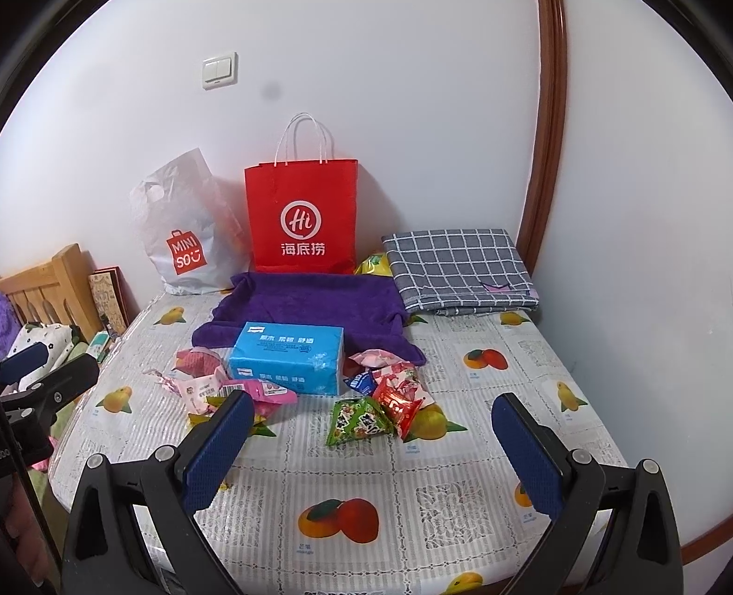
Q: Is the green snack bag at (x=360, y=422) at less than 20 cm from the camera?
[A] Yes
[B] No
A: [B]
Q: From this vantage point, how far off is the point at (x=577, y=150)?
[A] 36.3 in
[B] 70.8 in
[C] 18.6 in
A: [C]
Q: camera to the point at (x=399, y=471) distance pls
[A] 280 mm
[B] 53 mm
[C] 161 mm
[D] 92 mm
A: [A]
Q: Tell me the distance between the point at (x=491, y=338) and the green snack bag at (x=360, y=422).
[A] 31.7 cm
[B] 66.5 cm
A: [A]
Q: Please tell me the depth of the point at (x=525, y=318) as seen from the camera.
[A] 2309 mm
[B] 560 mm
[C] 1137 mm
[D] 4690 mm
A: [B]
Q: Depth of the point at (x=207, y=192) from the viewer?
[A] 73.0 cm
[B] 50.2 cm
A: [B]
